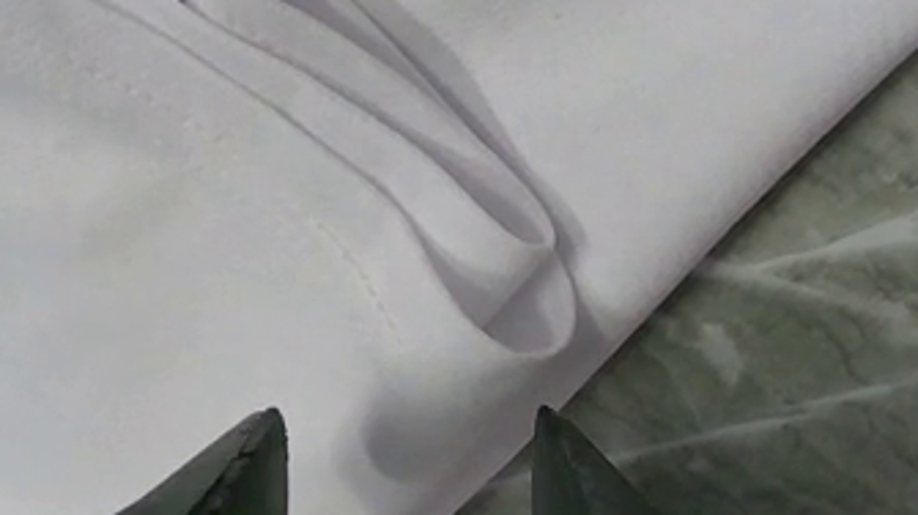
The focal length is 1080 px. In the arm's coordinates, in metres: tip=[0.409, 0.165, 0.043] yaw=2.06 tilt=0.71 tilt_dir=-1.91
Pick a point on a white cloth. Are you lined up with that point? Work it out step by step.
White cloth: at (89, 56)
Going straight down, the gripper lands at: (426, 420)
Offset right in the picture: about -0.060 m
Offset up in the picture: about 0.047 m
Picture right, in the arm's axes = (cos(yaw), sin(yaw)) = (cos(2.06), sin(2.06)) = (-0.470, 0.883)
Picture up, in the arm's axes = (-sin(yaw), cos(yaw)) = (-0.883, -0.470)
Move = offset right * picture right + offset up * picture up = -0.060 * (-0.470, 0.883) + 0.047 * (-0.883, -0.470) = (-0.013, -0.075) m
New position = tip + move = (0.409, 0.165) + (-0.013, -0.075) = (0.396, 0.090) m
Distance to move = sqrt((-0.013)^2 + (-0.075)^2) = 0.076 m
Lined up (within 0.02 m)? 0.076 >= 0.02, so no
